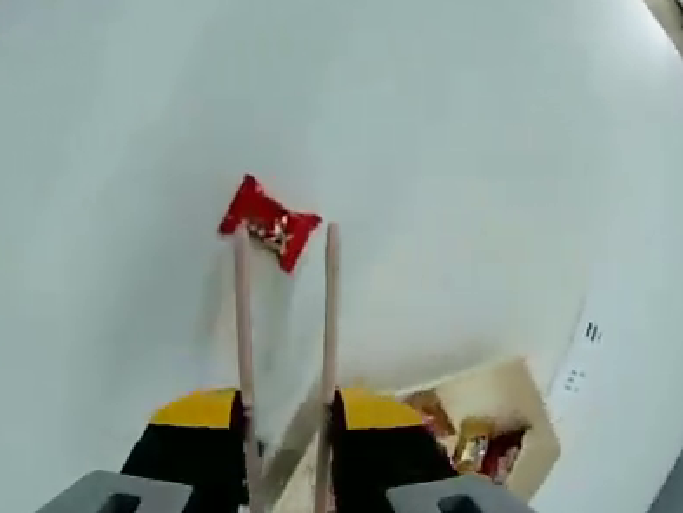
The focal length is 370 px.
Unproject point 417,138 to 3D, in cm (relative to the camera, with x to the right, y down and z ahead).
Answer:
(4.5, -6.6, 20.0)

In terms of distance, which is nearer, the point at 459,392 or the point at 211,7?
the point at 211,7

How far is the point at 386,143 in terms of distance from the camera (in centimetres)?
19.5

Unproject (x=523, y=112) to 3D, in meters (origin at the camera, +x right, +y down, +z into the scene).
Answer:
(0.132, -0.096, 0.221)

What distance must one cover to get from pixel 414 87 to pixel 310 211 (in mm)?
98

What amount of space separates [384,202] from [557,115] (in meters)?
0.166

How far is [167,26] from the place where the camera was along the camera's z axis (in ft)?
0.520

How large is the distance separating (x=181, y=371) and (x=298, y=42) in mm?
190

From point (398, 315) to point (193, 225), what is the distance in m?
0.119

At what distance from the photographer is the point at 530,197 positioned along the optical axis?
0.736 feet

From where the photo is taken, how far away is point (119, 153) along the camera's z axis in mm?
158

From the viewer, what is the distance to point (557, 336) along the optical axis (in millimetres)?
239

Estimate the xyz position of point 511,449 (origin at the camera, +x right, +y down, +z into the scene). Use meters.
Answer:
(0.122, 0.135, 0.211)

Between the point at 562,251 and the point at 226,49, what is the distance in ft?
0.846

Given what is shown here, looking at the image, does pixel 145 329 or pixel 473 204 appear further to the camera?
pixel 473 204

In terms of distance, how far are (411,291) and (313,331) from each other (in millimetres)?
58

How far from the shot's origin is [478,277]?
0.705 feet

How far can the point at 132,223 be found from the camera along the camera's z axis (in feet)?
0.532

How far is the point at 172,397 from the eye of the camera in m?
0.172

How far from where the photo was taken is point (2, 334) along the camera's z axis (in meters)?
0.142

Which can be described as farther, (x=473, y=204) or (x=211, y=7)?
(x=473, y=204)
